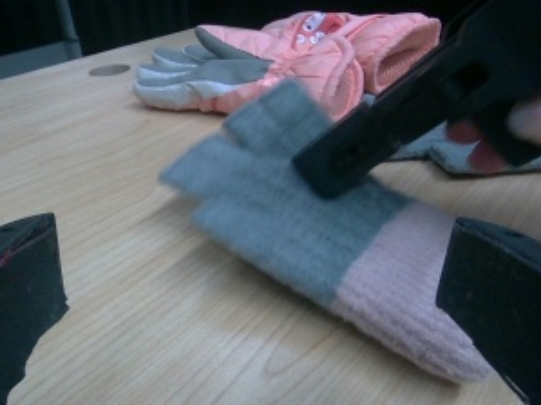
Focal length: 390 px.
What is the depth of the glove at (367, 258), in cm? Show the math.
True size: about 15.0 cm
Edges: (222, 134), (479, 354)
Apparent size = sqrt((479 - 222)^2 + (354 - 134)^2) = 338 px
Distance = focal length * true size / apparent size = 390 * 15.0 / 338 = 17.3 cm
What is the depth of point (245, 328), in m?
0.16
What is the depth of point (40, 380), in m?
0.14
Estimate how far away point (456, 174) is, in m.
0.24
